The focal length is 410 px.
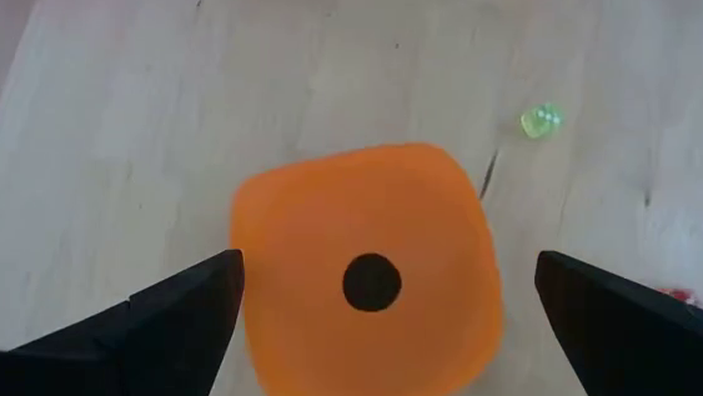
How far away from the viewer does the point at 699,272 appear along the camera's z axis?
225 millimetres

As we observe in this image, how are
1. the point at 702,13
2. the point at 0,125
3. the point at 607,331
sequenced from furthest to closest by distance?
the point at 702,13 → the point at 0,125 → the point at 607,331

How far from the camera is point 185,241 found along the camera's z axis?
18.9cm

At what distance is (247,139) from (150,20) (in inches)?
2.99

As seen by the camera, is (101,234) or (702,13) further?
(702,13)

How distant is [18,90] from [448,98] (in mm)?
209

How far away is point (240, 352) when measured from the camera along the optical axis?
188 millimetres

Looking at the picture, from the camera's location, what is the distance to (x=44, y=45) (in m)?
0.188

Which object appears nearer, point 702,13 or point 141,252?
point 141,252

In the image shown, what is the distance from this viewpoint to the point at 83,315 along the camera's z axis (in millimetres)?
180

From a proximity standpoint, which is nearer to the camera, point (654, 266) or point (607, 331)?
point (607, 331)

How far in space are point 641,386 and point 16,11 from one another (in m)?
0.270

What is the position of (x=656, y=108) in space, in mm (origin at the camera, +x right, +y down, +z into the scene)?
(176, -52, 232)

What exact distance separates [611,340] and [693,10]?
0.866 feet

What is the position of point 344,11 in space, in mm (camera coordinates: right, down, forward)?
(-4, -98, 211)

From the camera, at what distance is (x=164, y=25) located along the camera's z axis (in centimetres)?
19.7

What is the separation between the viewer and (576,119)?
0.734 ft

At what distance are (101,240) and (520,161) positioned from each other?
0.694ft

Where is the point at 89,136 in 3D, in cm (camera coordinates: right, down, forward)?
(-12.3, -2.9, 18.7)

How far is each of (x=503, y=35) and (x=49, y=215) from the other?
24.6 centimetres

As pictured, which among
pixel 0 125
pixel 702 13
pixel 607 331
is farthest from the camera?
pixel 702 13

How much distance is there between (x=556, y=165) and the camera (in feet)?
0.720

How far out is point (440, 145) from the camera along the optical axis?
0.693ft
